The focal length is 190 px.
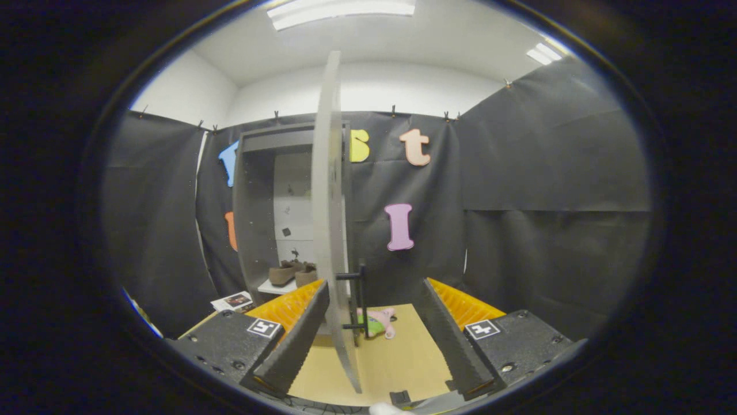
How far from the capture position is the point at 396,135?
1.030m

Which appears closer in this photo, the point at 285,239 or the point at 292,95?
the point at 285,239

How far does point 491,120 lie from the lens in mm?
665

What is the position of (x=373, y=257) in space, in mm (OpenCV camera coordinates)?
(-3, 313, 1012)

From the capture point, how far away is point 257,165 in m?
0.645

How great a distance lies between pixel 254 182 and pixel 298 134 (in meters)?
0.315

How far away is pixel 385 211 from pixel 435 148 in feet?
1.744

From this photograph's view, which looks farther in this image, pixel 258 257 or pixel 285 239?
pixel 285 239

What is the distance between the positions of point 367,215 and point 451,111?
1.003 metres

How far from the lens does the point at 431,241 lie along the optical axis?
1.028 m

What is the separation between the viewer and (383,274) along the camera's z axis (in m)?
1.015

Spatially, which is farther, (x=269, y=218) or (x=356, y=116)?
(x=356, y=116)

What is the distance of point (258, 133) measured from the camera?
48.6 centimetres

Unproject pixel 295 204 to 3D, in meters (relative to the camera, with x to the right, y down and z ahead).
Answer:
(-0.357, -0.023, 0.796)

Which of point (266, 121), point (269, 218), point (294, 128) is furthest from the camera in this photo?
point (266, 121)

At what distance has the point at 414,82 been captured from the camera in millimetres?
1043

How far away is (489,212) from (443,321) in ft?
2.935

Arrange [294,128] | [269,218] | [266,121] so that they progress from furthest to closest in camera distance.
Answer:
[266,121] > [269,218] > [294,128]

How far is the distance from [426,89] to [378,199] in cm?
101.8

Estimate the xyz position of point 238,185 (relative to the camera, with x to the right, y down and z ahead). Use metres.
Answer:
(-0.477, -0.095, 0.520)

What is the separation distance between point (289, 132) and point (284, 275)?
57.7 centimetres

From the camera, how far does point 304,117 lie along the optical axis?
990 millimetres

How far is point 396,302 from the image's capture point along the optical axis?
3.346 ft
